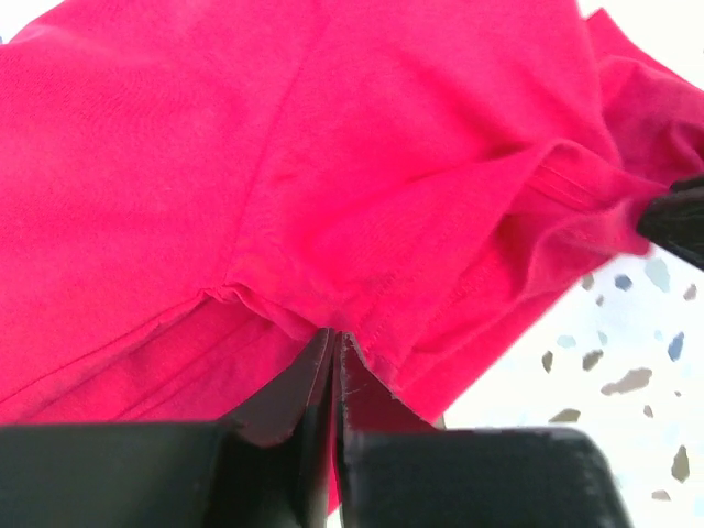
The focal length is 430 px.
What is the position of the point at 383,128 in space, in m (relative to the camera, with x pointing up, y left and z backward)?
(0.050, -0.009, -0.153)

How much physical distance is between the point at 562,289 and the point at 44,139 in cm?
21.1

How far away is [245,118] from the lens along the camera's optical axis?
14.8 centimetres

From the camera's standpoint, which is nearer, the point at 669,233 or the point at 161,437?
the point at 161,437

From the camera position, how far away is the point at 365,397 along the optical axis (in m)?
0.088

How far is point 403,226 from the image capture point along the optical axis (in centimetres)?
15.4

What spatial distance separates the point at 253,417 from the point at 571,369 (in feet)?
0.604

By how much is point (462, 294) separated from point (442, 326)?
15mm

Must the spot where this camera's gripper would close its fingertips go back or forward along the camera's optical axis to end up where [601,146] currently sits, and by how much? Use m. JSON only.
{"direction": "forward", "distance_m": 0.021}

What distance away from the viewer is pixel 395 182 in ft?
0.527

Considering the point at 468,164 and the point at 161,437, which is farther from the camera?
the point at 468,164

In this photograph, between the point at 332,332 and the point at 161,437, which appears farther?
the point at 332,332

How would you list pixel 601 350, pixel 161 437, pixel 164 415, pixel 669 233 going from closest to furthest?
pixel 161 437 < pixel 669 233 < pixel 164 415 < pixel 601 350

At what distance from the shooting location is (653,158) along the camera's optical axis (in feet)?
0.610

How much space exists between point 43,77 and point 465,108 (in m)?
0.145

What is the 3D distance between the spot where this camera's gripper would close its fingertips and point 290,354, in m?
0.024

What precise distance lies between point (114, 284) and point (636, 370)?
9.55 inches

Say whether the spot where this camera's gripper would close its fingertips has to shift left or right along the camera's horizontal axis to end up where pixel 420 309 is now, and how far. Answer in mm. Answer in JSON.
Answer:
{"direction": "right", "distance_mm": 30}

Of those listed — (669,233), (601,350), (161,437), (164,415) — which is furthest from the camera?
(601,350)

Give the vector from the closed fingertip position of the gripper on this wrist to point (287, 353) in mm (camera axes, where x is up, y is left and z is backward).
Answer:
(-8, 19, -14)

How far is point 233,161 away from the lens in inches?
5.78

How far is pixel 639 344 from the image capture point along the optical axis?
0.218m

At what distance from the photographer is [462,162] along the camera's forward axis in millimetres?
163

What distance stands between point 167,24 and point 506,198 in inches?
5.32

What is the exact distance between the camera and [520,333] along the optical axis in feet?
0.640

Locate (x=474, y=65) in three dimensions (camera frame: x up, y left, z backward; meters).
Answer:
(0.075, -0.043, -0.157)

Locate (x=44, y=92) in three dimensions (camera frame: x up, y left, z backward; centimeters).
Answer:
(5.8, 10.4, -14.1)
